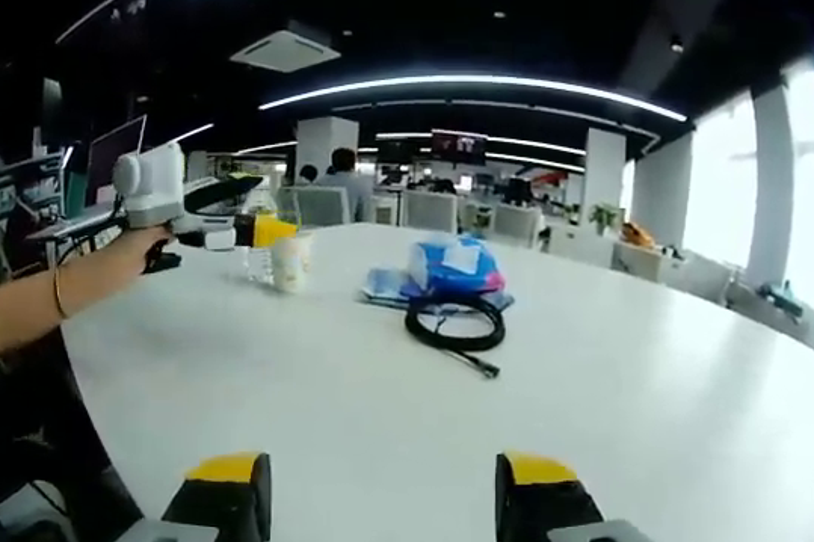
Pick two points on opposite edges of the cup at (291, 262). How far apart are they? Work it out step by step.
Physical size: about 5.6 cm
Edges: (272, 262), (310, 262)
Size in pixels = 310 - 272 = 38 px
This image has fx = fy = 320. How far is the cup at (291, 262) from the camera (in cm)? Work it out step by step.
Depth = focal length * physical size / size in pixels = 320 * 5.6 / 38 = 47.2 cm
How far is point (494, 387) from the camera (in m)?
0.276
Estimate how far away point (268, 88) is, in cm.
394.6
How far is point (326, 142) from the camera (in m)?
5.059
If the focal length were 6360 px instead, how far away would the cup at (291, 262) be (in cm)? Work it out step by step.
Depth = focal length * physical size / size in pixels = 6360 * 5.6 / 38 = 937.3 cm
